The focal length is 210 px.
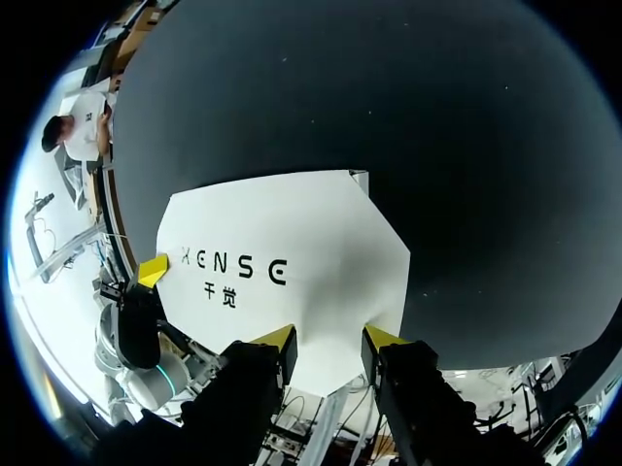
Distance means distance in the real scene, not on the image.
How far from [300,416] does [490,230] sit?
3442 mm

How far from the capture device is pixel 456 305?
153 mm

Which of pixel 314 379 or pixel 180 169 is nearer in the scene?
pixel 314 379

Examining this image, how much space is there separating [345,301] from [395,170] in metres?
0.094

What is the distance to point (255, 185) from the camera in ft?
0.412

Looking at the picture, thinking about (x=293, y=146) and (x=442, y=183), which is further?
(x=293, y=146)

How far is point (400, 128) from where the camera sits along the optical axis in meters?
0.116

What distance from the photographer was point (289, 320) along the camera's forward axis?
0.404 feet

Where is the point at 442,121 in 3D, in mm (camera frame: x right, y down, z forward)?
(80, -86, 103)

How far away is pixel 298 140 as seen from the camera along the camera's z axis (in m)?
0.143

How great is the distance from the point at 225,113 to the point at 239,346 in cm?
19.9

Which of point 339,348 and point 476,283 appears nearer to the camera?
point 339,348

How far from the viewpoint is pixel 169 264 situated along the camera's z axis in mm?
182

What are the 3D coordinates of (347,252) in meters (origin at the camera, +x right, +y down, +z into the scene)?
(0.012, 0.003, 0.115)

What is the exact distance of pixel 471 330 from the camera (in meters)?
0.156

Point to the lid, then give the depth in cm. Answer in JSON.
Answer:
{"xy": [283, 244], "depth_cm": 11.9}

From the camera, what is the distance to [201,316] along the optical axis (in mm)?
169

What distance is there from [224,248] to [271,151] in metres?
0.087
